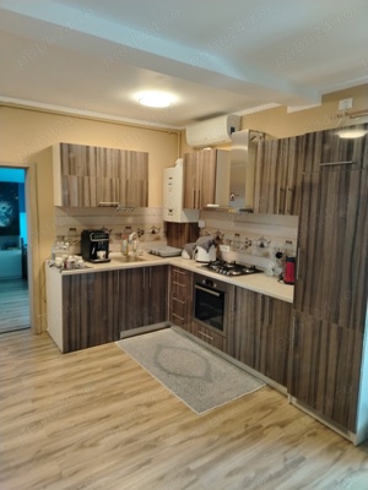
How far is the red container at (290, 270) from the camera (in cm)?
326.7
